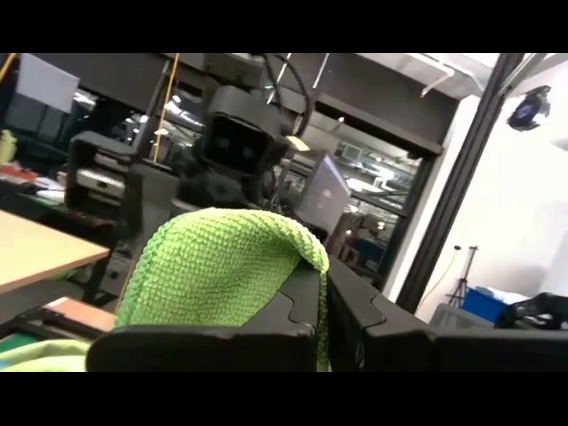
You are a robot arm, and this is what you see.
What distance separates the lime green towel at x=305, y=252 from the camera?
0.09 meters
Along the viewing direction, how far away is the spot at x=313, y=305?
0.07 meters
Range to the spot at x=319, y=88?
3.13 meters
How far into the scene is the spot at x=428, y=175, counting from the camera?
3.22 meters
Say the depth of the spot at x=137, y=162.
0.18 meters
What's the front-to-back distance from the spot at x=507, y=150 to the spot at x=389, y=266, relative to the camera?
0.70 meters
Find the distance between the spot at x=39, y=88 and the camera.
2.67 meters
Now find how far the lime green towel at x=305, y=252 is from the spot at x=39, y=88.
3.67 meters
